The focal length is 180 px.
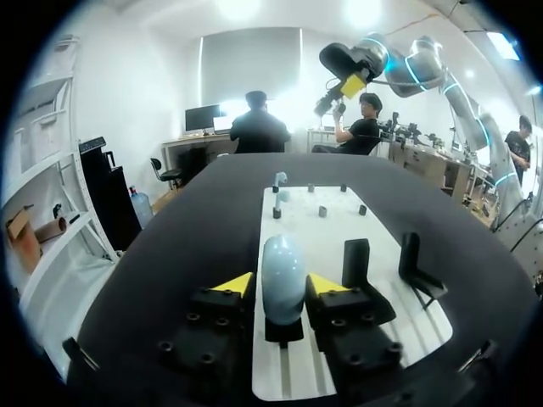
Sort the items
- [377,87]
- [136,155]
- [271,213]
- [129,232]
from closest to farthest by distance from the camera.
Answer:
[271,213] → [129,232] → [136,155] → [377,87]

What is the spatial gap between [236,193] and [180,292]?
0.694 ft

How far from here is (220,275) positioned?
14.9 centimetres

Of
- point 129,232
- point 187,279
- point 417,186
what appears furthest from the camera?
point 129,232

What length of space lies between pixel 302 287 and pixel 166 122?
262.4cm

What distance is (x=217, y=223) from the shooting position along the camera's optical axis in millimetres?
227

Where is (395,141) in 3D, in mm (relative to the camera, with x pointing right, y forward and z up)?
(1392, 1704, 795)

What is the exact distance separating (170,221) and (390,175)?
53.3cm

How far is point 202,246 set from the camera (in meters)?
0.18

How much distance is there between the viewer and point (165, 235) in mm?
199

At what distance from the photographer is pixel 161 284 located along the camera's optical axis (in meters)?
0.13

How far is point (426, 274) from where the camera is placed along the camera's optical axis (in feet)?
0.35

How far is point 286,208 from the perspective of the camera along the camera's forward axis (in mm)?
253

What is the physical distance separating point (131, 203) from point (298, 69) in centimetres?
260.0

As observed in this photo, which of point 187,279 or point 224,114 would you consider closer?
point 187,279

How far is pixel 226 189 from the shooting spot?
333 millimetres

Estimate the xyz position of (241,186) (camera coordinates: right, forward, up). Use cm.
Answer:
(-7.5, 34.2, 4.0)

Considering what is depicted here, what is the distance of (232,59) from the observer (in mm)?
1869

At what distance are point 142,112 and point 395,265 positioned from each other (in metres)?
2.35

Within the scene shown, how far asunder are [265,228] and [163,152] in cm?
240.0

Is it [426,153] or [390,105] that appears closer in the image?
[426,153]

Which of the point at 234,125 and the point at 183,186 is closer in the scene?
the point at 234,125

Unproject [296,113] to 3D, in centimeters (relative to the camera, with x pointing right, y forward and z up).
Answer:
(24.1, 229.2, 134.7)
